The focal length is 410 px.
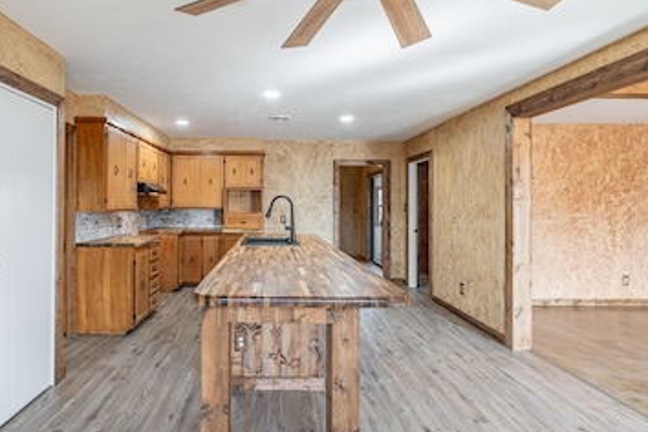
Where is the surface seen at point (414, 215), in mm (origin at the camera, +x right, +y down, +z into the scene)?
(1344, -17, 7570)

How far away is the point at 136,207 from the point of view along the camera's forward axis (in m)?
4.69

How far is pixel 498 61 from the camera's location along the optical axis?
12.1 feet

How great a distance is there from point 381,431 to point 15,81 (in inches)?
122

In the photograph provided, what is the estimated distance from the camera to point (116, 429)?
7.45ft

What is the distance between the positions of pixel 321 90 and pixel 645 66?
230 centimetres

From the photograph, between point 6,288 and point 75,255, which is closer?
point 6,288

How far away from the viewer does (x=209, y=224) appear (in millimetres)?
6954

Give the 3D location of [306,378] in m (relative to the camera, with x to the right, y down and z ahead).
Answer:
(-0.13, 0.81, 2.11)

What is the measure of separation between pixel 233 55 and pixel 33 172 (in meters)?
1.70

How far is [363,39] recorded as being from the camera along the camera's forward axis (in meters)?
2.99

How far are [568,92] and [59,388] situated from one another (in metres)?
4.56

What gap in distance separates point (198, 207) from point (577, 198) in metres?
5.53

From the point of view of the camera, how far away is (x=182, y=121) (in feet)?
17.7

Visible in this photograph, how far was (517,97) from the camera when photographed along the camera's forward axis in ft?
14.9

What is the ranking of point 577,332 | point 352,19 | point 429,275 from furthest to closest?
point 429,275 > point 577,332 > point 352,19

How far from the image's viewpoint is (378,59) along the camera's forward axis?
3425mm

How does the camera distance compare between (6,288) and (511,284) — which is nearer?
(6,288)

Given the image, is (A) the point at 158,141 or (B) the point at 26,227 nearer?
(B) the point at 26,227

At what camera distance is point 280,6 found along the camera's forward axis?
2.40m

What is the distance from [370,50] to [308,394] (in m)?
2.56

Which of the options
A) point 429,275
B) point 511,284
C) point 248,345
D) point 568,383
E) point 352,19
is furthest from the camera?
point 429,275

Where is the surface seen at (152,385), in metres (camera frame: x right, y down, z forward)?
(-1.32, 1.28, 2.90)
